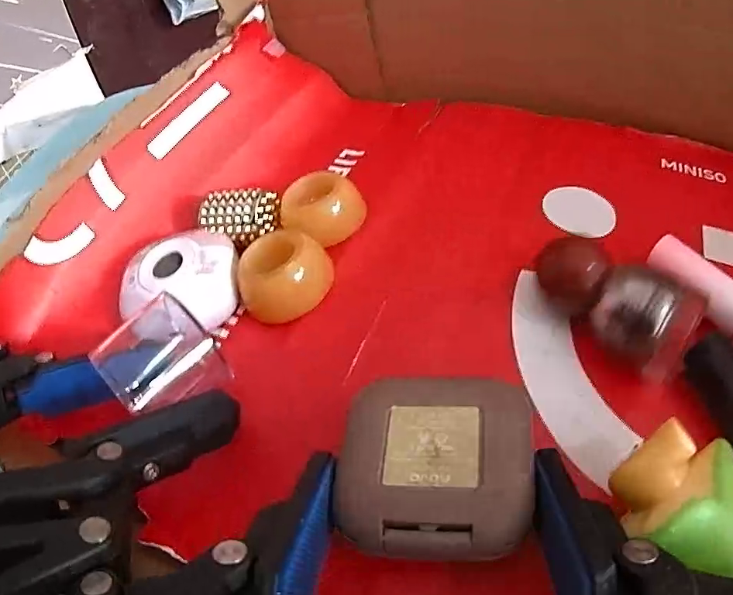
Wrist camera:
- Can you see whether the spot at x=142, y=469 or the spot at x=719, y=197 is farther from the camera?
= spot at x=719, y=197
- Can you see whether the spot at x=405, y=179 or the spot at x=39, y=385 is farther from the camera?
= spot at x=405, y=179
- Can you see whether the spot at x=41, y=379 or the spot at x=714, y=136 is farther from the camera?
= spot at x=714, y=136
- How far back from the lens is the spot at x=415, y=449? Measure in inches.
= 4.2
